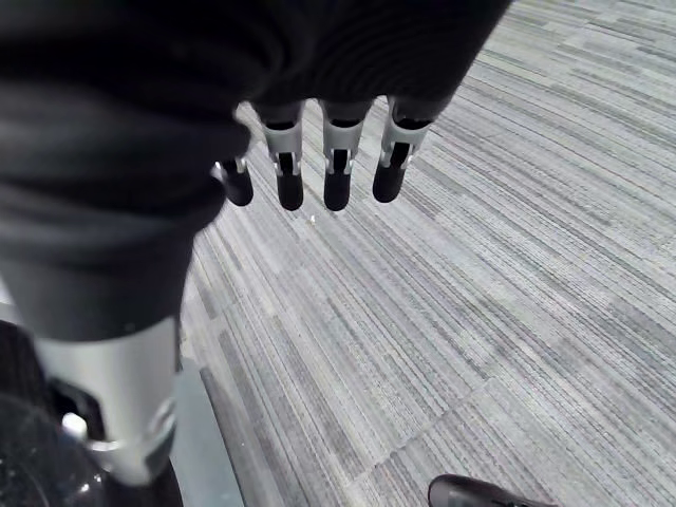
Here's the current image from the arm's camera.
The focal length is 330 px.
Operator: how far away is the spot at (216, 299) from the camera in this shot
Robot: Approximately 32.8 inches
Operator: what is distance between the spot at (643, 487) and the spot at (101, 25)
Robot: Approximately 23.1 inches
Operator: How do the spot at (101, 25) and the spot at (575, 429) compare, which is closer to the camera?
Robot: The spot at (101, 25)
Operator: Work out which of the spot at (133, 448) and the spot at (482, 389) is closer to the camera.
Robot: The spot at (133, 448)
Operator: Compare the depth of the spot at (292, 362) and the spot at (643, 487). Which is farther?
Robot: The spot at (292, 362)
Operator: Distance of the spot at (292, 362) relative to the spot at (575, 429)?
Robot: Approximately 17.8 inches
